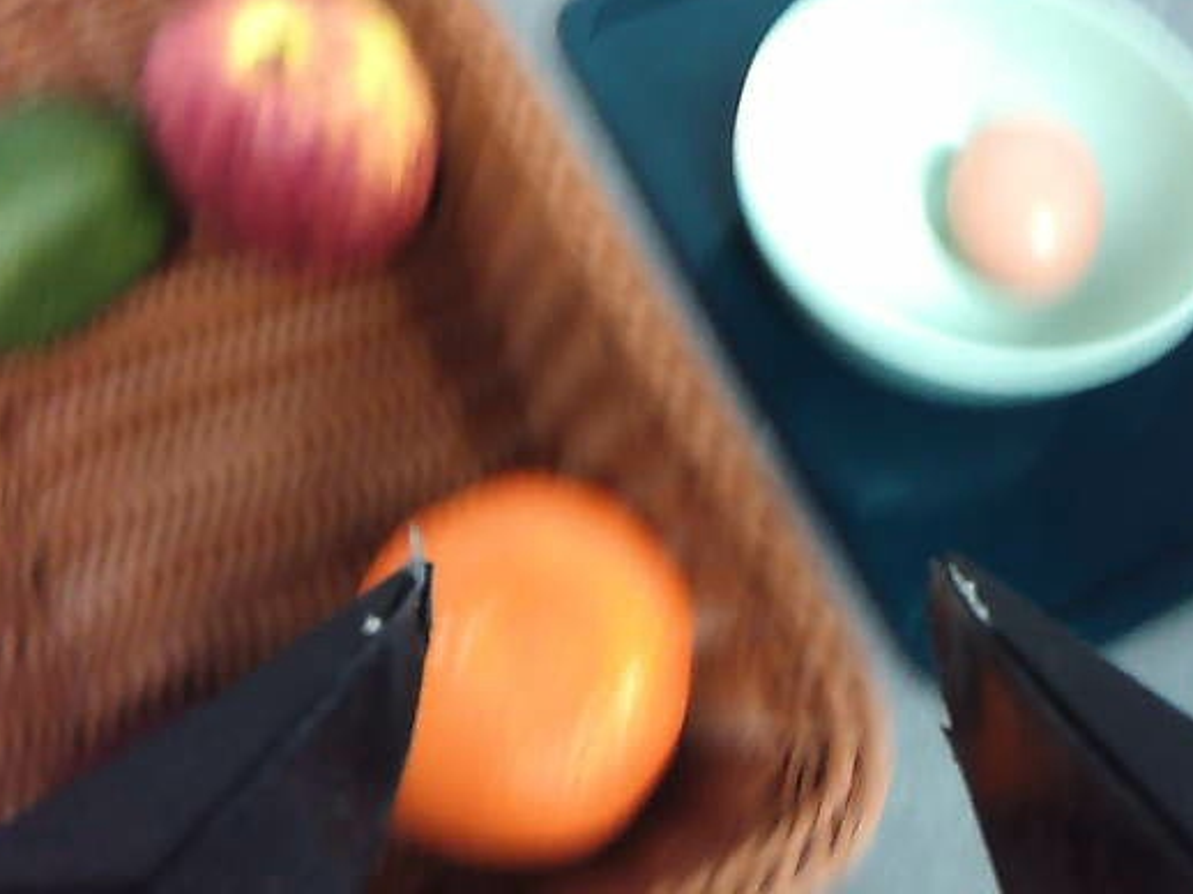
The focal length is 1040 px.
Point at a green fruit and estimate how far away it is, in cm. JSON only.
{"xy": [33, 220], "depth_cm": 25.6}
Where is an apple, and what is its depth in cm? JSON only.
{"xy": [293, 111], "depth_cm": 25.3}
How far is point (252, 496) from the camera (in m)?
0.281
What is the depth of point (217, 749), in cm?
8.5
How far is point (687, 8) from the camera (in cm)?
37.7
